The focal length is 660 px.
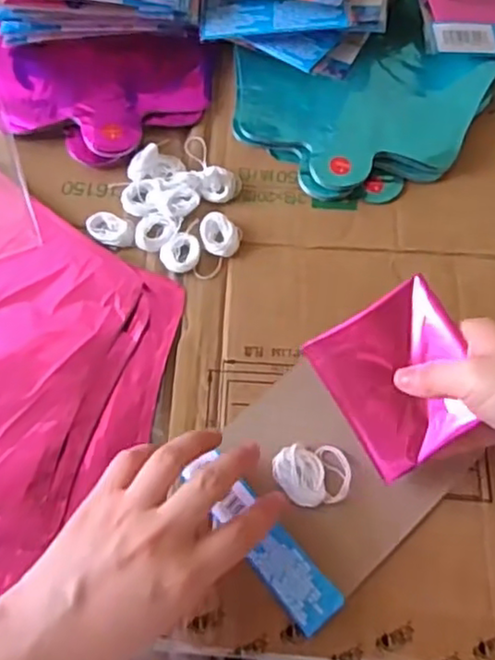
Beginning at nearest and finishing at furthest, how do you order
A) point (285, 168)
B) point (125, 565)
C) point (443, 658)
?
point (125, 565), point (443, 658), point (285, 168)

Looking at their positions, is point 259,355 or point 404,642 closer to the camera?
point 404,642

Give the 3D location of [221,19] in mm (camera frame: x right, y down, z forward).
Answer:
(-21, -250, 501)

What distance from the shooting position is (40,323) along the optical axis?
0.43m

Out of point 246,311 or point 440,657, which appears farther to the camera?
point 246,311

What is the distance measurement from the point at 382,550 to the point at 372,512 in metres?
0.02

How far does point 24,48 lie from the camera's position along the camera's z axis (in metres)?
0.53

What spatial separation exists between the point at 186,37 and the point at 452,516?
407mm

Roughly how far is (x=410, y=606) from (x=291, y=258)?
222mm

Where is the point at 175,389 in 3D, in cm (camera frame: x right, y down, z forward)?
(-4.7, 3.7, 43.3)

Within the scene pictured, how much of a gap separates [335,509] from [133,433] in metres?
0.13

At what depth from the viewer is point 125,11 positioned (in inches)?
19.44

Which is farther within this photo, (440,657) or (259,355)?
(259,355)

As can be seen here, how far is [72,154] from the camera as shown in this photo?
48.7cm

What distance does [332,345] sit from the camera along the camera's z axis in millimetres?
411

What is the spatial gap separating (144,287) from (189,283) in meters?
0.03

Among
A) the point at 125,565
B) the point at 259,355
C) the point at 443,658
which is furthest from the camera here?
the point at 259,355

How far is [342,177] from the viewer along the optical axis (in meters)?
0.47

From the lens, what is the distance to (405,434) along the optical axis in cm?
39.8

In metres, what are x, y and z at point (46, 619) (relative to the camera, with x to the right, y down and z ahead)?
(-0.094, 0.133, 0.326)

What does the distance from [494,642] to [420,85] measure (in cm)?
38.7

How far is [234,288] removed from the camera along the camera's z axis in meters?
0.46

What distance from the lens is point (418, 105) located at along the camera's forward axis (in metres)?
0.50
